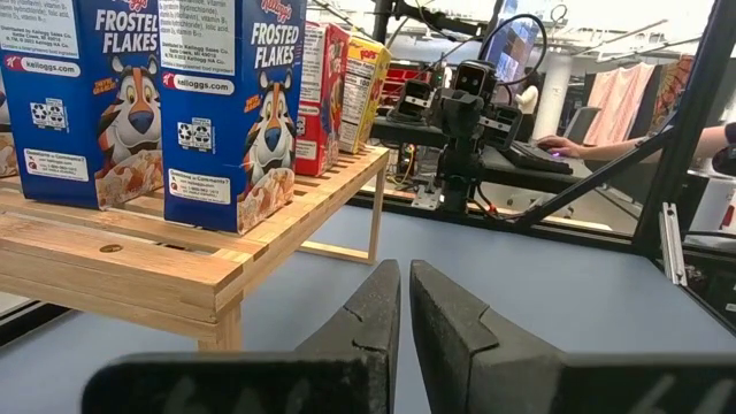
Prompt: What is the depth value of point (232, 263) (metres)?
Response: Around 0.159 m.

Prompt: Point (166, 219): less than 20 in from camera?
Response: Yes

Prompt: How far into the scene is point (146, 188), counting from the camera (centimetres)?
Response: Maybe 22.3 cm.

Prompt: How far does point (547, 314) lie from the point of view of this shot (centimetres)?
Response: Estimated at 46.4 cm.

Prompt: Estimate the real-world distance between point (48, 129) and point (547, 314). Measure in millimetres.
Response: 502 mm

